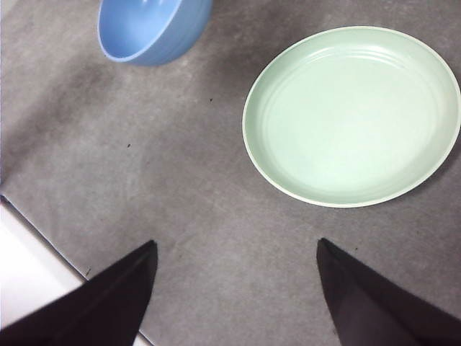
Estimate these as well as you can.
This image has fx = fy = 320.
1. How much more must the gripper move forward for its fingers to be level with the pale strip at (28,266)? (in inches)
9 inches
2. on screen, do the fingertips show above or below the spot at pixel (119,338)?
Above
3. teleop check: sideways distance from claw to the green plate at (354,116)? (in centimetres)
12 centimetres right
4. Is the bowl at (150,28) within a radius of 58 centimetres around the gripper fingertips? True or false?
True
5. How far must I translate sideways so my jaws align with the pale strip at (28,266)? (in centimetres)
26 centimetres left
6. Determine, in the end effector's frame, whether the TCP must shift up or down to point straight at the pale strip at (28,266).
Down
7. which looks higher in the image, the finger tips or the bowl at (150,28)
The bowl at (150,28)
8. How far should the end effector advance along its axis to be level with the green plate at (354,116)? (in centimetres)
23 centimetres
